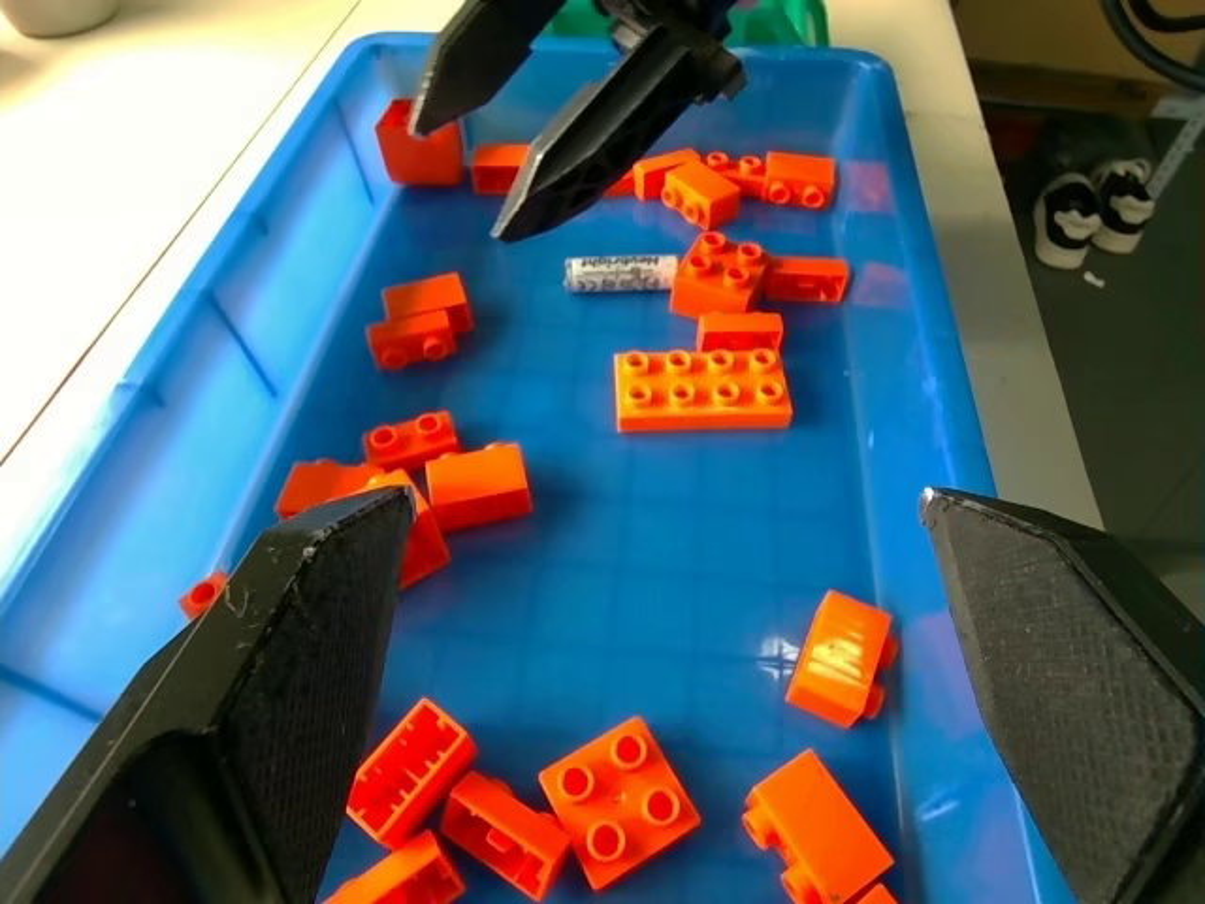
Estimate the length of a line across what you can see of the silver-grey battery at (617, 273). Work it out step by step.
Actual span: about 4.1 cm
Endpoints: (565, 273), (674, 273)
Span in pixels = 674 - 565 = 109 px
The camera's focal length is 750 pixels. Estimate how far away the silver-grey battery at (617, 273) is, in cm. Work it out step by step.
Distance = focal length * actual span / span in pixels = 750 * 4.1 / 109 = 28.2 cm
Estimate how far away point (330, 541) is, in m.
0.073
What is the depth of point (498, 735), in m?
0.191
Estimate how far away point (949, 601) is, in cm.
9.3
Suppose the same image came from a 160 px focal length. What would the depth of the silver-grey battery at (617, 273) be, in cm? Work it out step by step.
Distance = focal length * actual span / span in pixels = 160 * 4.1 / 109 = 6.0 cm
